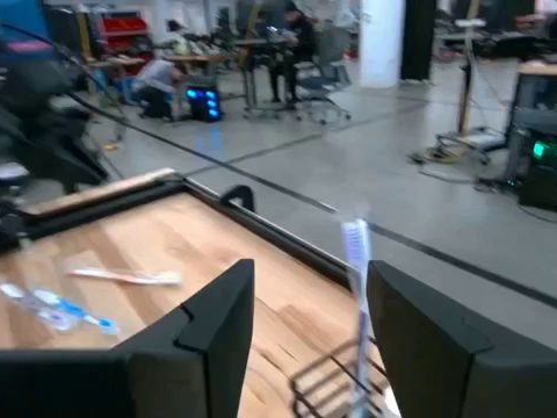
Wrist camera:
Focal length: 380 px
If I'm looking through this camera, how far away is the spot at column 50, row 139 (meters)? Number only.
0.42
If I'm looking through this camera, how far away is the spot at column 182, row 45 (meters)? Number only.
5.33
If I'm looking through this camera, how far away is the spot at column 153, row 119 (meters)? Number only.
5.41
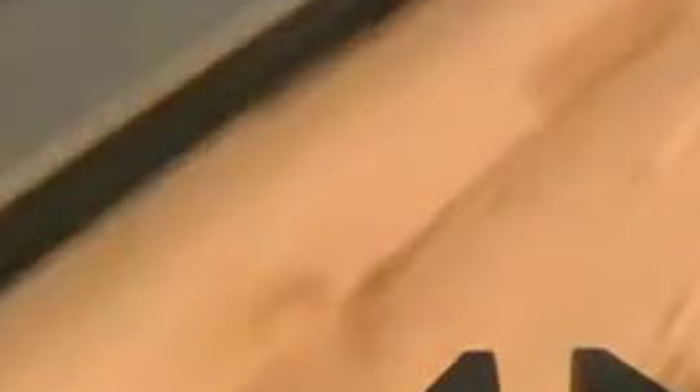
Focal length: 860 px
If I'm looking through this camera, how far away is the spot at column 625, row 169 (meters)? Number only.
0.33
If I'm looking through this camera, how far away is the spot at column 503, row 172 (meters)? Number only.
0.33
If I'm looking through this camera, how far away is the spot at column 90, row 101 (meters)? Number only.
1.65
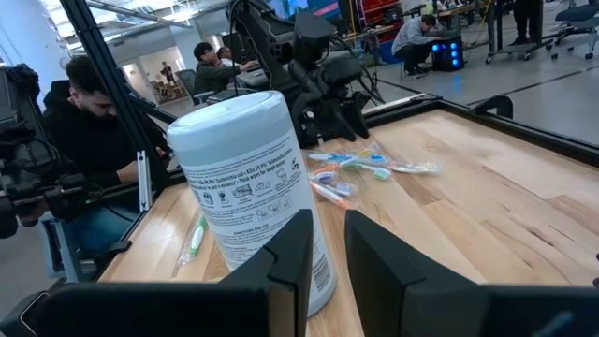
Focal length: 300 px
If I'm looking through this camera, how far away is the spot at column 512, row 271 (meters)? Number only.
0.29
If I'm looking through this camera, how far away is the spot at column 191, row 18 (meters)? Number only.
4.58
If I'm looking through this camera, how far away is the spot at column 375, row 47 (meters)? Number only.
5.65
